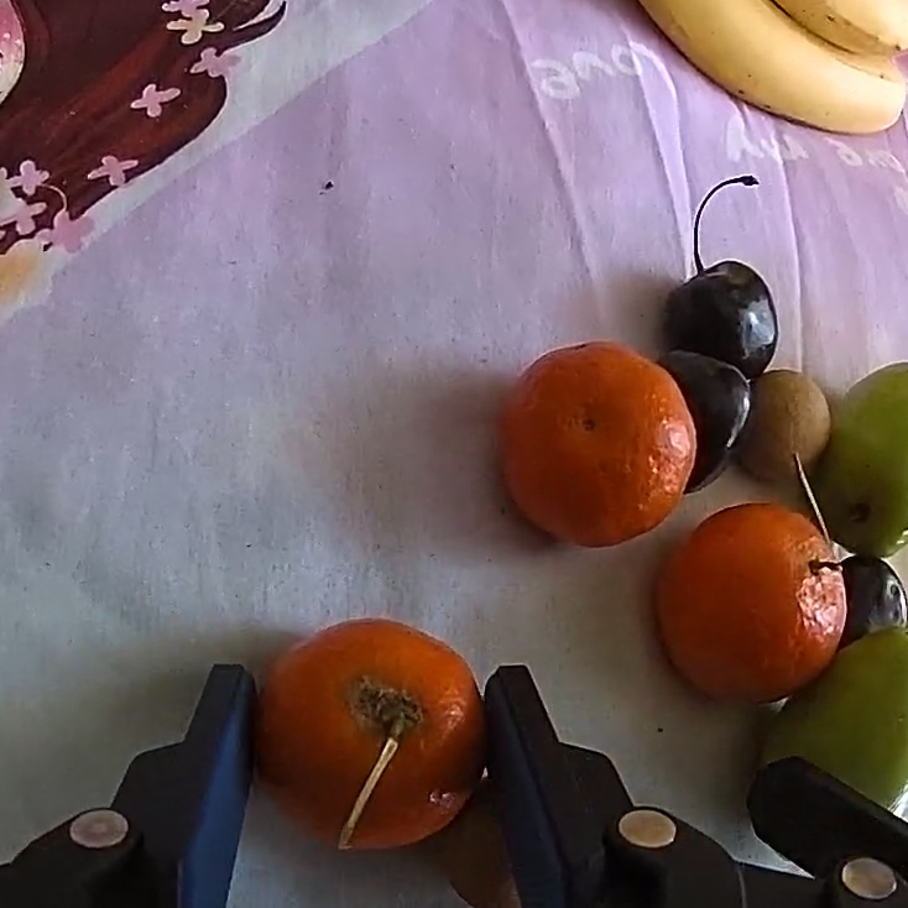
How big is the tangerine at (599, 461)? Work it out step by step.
Real size ~ 3.7 cm
Opposite edges: (599, 343), (599, 546)
Apparent size = 546 - 343 = 203 px
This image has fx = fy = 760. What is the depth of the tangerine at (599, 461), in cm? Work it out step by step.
Depth = focal length * real size / apparent size = 760 * 3.7 / 203 = 13.9 cm
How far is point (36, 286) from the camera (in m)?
0.13
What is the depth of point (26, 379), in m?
0.13
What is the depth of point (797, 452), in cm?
15.3
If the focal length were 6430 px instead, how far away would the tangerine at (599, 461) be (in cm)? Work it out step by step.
Depth = focal length * real size / apparent size = 6430 * 3.7 / 203 = 117.2 cm
